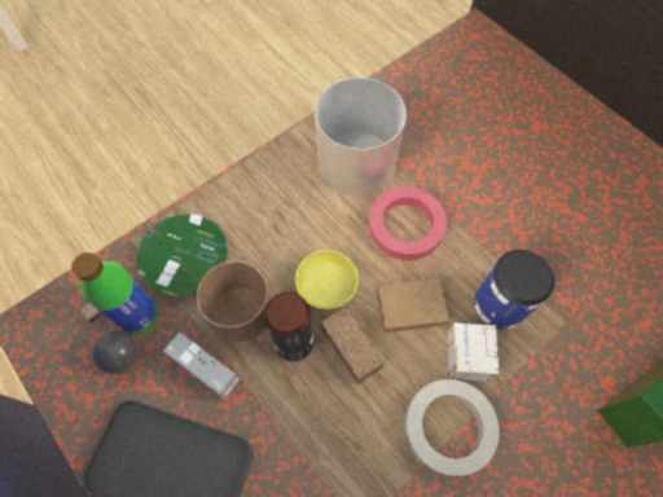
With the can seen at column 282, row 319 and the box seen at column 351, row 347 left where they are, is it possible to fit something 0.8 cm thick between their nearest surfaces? Yes.
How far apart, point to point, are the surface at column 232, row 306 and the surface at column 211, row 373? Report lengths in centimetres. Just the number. 10.6
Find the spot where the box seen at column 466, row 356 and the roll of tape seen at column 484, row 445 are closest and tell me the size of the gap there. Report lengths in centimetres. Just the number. 0.6
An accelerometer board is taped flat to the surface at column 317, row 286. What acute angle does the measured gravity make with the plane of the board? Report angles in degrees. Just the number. 90
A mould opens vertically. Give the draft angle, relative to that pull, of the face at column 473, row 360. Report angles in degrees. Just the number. 90
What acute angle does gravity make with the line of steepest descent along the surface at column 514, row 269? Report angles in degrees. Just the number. 90
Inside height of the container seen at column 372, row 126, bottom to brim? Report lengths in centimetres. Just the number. 12.0
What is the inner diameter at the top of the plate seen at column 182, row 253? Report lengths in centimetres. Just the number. 12.9
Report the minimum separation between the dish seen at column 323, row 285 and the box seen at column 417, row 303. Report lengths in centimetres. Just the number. 2.8
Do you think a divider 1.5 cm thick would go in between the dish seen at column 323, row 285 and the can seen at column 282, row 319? Yes.
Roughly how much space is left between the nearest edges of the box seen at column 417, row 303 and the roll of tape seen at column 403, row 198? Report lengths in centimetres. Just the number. 4.2
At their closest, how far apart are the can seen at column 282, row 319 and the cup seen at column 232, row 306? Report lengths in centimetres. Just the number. 1.4
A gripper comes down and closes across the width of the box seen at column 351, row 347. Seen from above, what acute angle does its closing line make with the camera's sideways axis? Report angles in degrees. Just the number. 33
